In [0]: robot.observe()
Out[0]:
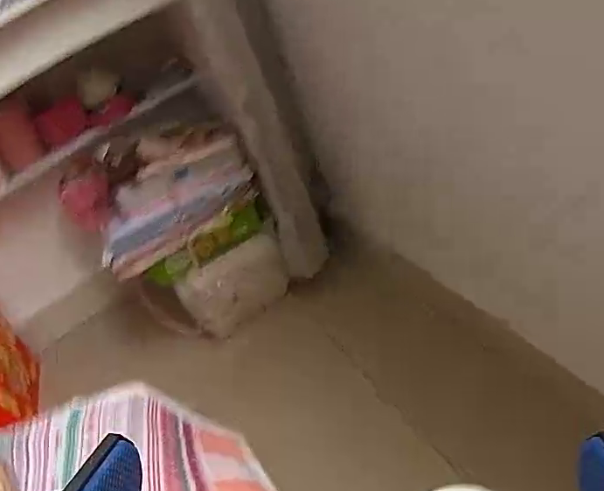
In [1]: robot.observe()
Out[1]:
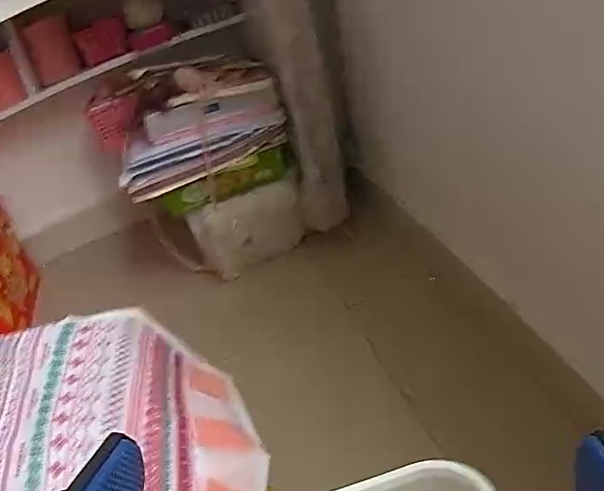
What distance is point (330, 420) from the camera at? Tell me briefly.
Point (330, 420) has a depth from the camera of 0.722 m.
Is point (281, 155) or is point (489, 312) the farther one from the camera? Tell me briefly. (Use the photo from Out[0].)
Given point (281, 155) and point (489, 312), the farther one from the lens is point (281, 155).
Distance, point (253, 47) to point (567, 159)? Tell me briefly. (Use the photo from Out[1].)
The distance from point (253, 47) to point (567, 159) is 0.755 m.
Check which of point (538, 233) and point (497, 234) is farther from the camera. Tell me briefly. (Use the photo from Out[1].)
Given point (538, 233) and point (497, 234), the farther one from the lens is point (497, 234).
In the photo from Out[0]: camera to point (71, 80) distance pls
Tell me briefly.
The distance from the camera to point (71, 80) is 1.107 m.
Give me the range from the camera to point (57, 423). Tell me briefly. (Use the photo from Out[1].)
The camera sees point (57, 423) at a depth of 0.459 m.
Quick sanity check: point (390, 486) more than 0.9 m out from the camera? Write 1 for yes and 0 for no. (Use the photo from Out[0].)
0
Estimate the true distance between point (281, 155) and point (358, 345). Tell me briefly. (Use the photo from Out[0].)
Straight-line distance, point (281, 155) to point (358, 345): 0.367 m.
